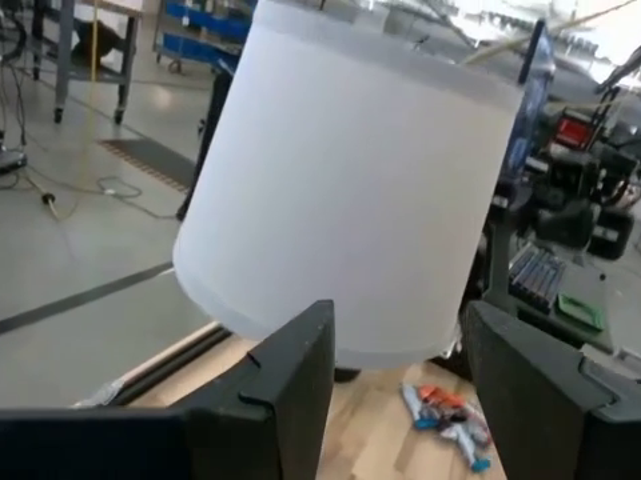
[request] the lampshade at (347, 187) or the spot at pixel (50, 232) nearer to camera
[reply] The lampshade at (347, 187)
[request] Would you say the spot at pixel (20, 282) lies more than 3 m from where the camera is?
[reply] No
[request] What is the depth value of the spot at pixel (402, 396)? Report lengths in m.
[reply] About 0.70 m
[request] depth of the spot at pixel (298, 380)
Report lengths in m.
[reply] About 0.07 m
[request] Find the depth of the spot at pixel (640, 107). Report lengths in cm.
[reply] About 455 cm
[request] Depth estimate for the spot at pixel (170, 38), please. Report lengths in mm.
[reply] About 6083 mm
